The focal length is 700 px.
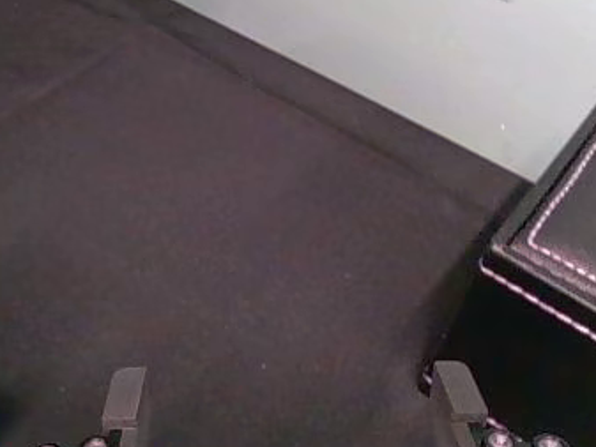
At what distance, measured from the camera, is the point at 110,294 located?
307 mm

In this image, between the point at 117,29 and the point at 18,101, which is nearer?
the point at 18,101

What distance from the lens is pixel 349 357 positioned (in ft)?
0.993

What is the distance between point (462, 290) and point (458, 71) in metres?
0.389

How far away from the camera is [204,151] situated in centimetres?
37.4

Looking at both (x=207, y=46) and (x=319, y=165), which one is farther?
(x=207, y=46)

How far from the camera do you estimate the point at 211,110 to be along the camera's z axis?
1.296ft

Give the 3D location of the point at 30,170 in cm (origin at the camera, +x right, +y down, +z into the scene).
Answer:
(-13.8, -2.7, 34.9)

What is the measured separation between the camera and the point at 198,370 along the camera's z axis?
290 mm

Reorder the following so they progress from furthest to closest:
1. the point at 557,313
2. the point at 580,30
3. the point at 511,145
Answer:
the point at 511,145 → the point at 580,30 → the point at 557,313

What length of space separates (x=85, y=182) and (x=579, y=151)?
22.8 cm

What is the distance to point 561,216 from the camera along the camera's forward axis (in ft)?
0.780

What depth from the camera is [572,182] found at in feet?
0.817

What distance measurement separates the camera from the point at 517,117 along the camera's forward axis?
665 mm

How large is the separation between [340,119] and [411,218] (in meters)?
0.079

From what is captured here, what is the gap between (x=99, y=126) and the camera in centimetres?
37.7

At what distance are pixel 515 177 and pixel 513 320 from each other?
0.551ft

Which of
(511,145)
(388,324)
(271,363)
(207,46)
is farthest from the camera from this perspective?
(511,145)

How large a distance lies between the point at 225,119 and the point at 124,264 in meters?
0.113

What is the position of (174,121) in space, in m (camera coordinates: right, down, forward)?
(-0.070, -0.058, 0.386)

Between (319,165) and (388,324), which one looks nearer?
(388,324)

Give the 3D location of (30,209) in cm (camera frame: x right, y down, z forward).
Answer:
(-13.1, -0.7, 33.3)
